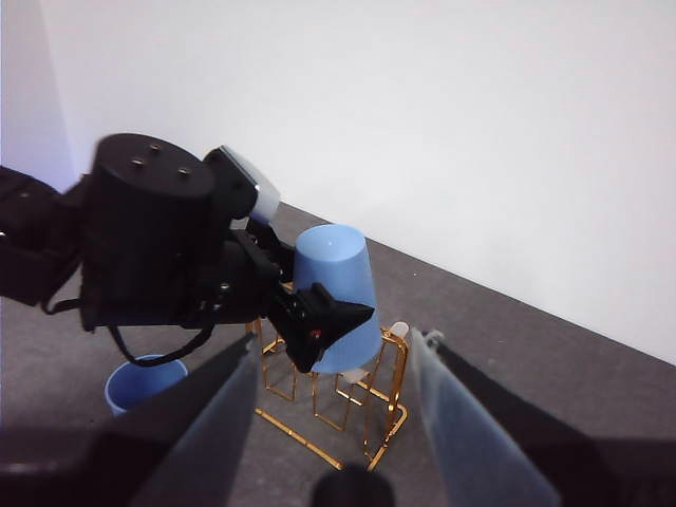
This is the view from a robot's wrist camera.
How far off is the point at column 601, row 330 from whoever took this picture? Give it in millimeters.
Close to 828mm.
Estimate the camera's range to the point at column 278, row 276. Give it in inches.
About 13.1in.
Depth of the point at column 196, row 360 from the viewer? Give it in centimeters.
It's about 68.2cm away.
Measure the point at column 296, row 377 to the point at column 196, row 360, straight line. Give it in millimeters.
Best guess: 144mm.
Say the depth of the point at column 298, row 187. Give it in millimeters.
It's 1056mm away.
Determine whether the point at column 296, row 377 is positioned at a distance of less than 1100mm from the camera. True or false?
true
